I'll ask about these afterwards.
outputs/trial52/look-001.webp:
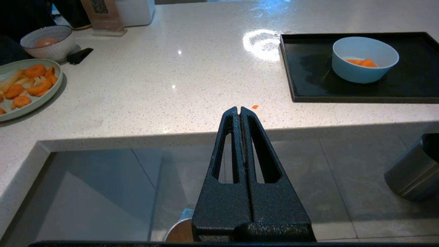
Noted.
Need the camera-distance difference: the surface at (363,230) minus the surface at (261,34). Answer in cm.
Roughly 40.5 centimeters

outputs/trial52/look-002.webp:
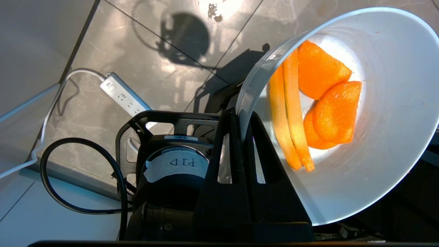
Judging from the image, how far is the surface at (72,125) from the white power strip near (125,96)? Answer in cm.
Roughly 24.5 centimeters

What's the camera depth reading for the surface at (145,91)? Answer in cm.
Roughly 75.6 centimeters

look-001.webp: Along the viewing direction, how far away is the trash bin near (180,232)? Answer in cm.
Roughly 83.9 centimeters

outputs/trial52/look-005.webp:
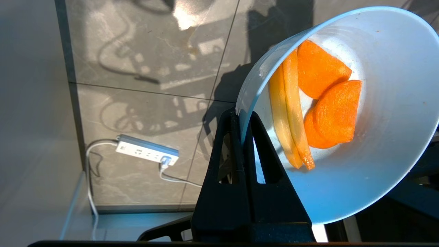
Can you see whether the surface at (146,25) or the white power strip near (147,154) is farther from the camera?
The white power strip near (147,154)

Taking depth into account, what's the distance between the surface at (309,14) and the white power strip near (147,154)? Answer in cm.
Roughly 65.9 centimeters

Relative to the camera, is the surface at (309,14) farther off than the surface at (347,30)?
Yes

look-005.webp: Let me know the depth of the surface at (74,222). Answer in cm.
Roughly 62.7 centimeters

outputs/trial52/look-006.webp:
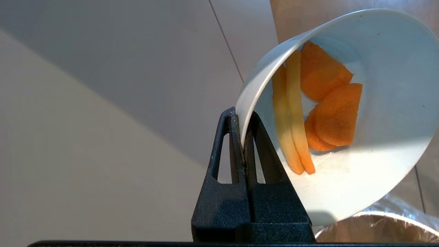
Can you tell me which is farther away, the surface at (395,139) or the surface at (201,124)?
The surface at (201,124)

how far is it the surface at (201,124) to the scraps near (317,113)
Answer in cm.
Roughly 17.3 centimeters

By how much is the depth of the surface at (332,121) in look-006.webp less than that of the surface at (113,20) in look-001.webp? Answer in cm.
49.2 centimeters

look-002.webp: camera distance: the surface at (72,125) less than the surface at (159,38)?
No

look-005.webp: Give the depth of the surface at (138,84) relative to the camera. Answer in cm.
Roughly 63.3 centimeters

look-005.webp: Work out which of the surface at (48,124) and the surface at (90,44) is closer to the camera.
The surface at (48,124)

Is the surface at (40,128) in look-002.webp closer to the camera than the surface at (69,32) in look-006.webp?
No

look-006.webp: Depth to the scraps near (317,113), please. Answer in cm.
Roughly 15.4 centimeters

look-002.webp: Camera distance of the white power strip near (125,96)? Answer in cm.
Roughly 72.6 centimeters

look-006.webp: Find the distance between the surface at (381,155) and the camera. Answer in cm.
Roughly 15.0 centimeters

